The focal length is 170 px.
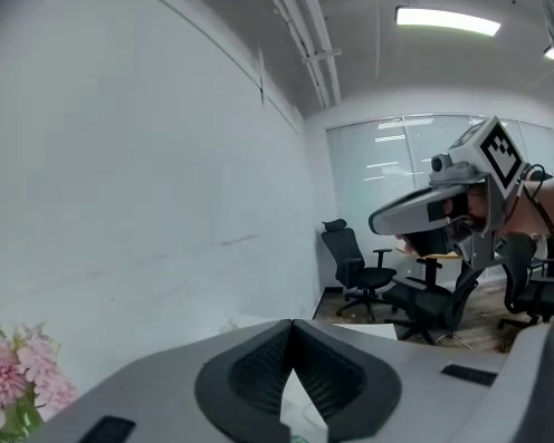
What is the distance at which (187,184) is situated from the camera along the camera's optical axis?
513 millimetres

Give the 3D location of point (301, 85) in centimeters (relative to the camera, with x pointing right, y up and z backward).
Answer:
(33.0, 213.5, -224.7)

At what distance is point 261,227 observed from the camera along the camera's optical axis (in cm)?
92.4

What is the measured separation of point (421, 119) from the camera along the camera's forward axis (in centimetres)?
164.5

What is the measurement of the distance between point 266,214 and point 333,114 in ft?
6.780

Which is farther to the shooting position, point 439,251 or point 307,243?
point 307,243

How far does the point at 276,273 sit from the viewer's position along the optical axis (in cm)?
100.9

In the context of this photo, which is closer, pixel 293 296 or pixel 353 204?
pixel 293 296

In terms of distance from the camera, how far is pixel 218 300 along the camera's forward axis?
22.20 inches

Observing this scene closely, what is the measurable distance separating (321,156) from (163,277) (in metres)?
2.277

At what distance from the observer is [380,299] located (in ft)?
5.350

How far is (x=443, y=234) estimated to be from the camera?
140 millimetres

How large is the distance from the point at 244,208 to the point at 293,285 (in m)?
0.766

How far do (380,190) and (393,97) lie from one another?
4.568ft

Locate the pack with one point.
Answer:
(306,422)

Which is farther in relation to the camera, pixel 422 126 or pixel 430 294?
pixel 422 126

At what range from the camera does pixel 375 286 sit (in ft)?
4.563

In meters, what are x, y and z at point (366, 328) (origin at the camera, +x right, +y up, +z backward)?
(0.268, -0.321, -0.404)
